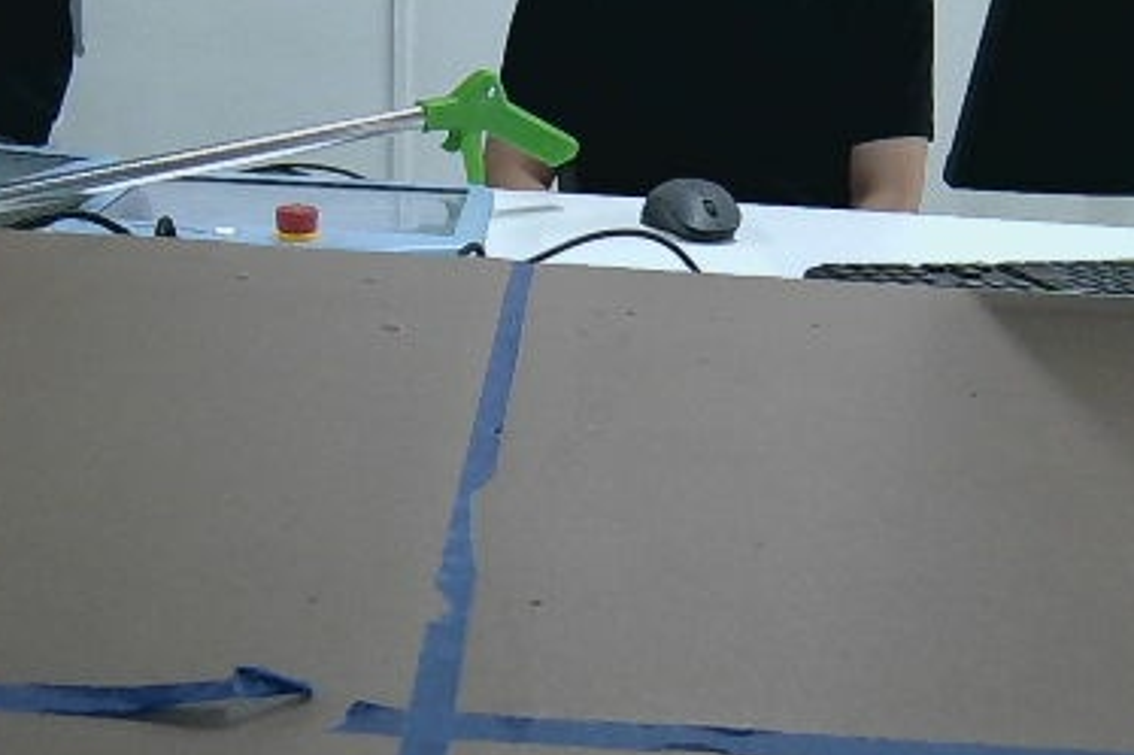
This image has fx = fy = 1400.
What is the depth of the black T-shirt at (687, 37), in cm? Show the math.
True size ~ 46.6 cm
Opposite edges: (510, 37), (932, 37)
Apparent size = 932 - 510 = 422 px
Depth = focal length * true size / apparent size = 1400 * 46.6 / 422 = 154.6 cm
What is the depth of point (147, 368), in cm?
49.2
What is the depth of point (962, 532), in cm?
40.7
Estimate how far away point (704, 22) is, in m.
1.53
